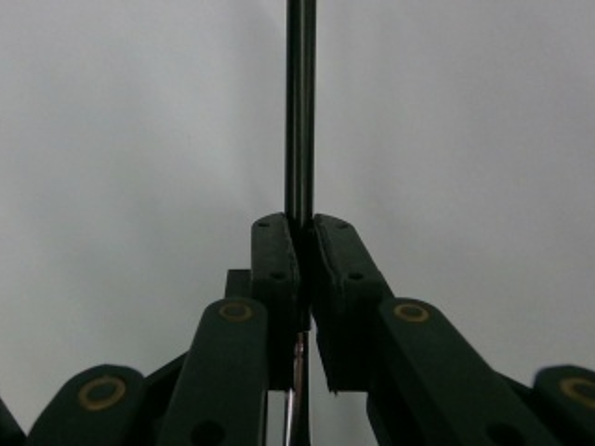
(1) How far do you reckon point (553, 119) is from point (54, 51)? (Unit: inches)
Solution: About 6.8 inches
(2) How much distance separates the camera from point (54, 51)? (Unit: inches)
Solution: About 5.2 inches
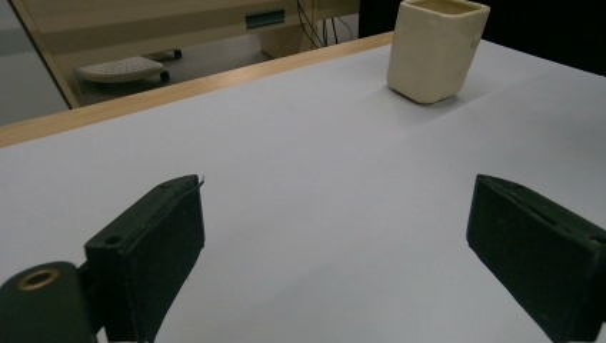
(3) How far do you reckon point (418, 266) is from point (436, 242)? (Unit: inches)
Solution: About 1.1 inches
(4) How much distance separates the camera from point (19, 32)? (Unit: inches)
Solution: About 40.3 inches
